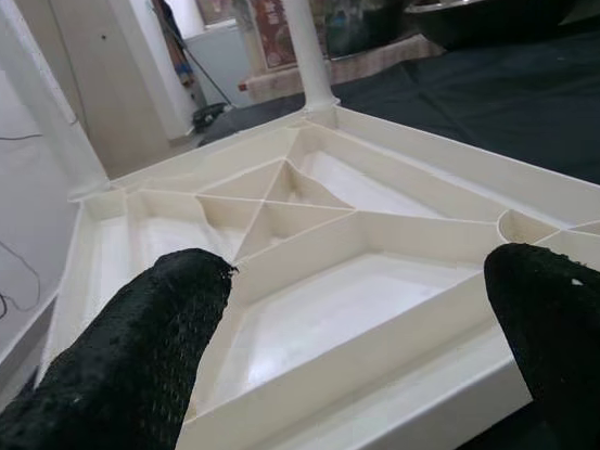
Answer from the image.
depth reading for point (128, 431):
6 cm
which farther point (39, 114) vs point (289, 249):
Point (39, 114)
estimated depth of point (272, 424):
19 cm
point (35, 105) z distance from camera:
47 cm
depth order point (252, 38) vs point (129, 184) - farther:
Point (252, 38)
